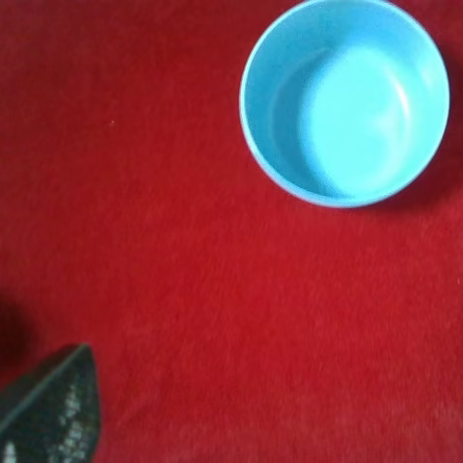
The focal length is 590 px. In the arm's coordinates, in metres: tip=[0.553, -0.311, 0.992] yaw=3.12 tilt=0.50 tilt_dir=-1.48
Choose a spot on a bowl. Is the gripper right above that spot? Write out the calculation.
Bowl: at (344, 101)
Going straight down, the gripper lands at: (318, 317)
Offset right in the picture ≈ 0.017 m
Offset up in the picture ≈ 0.137 m
Picture right, in the arm's axes = (cos(yaw), sin(yaw)) = (cos(3.12), sin(3.12)) = (-1.000, 0.022)
Picture up, in the arm's axes = (-sin(yaw), cos(yaw)) = (-0.022, -1.000)
Move = offset right × picture right + offset up × picture up = 0.017 × (-1.000, 0.022) + 0.137 × (-0.022, -1.000) = (-0.020, -0.137) m
New position = tip + move = (0.553, -0.311) + (-0.020, -0.137) = (0.533, -0.448) m
Length of the move = √((-0.020)² + (-0.137)²) = 0.138 m
Lined up (within 0.02 m)? 0.138 ≥ 0.02, so no
